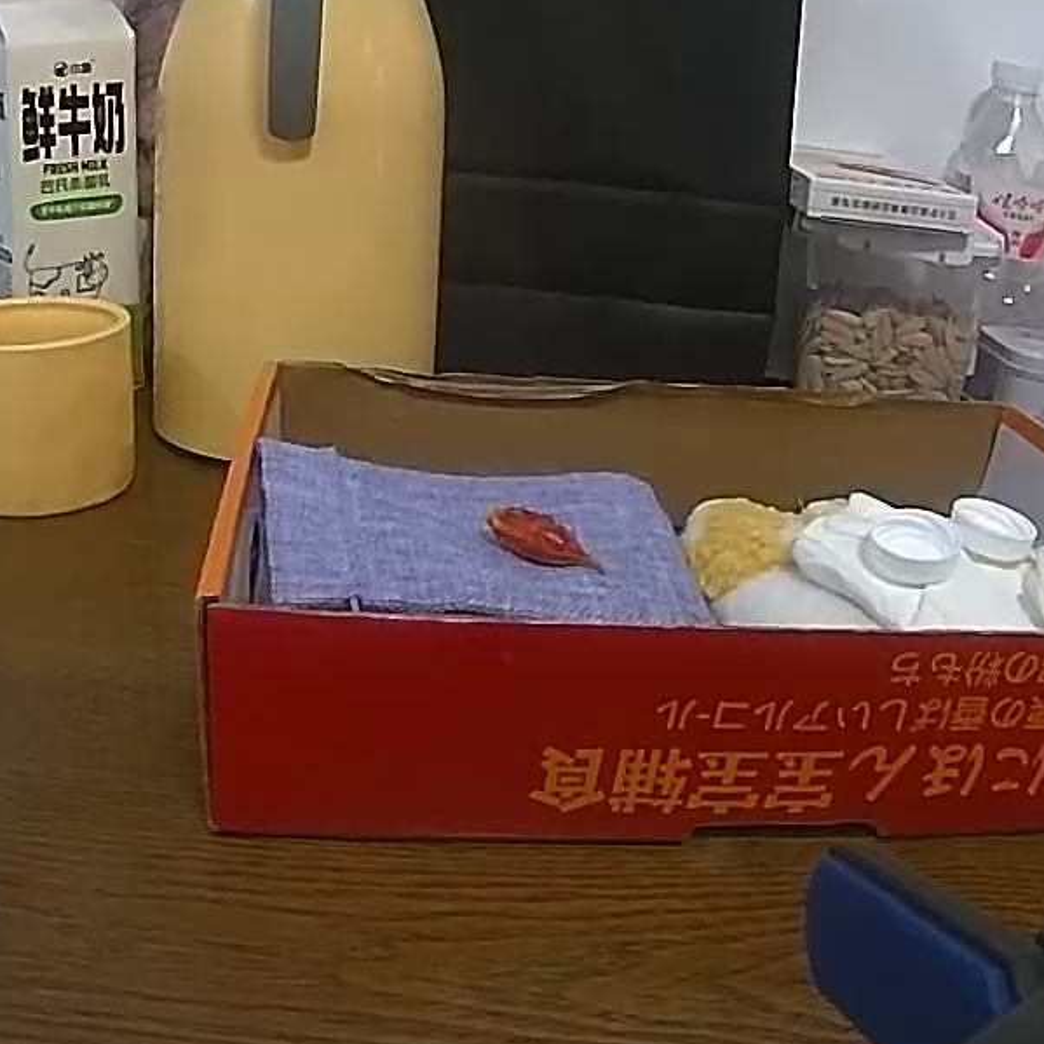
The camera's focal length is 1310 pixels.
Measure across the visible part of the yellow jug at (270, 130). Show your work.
True size ≈ 12.9 cm
Opposite edges: (160, 128), (441, 135)
Apparent size = sqrt((441 - 160)^2 + (135 - 128)^2) = 281 px
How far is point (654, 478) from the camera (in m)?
0.545
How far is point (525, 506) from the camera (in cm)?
40.7
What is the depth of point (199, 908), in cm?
32.0
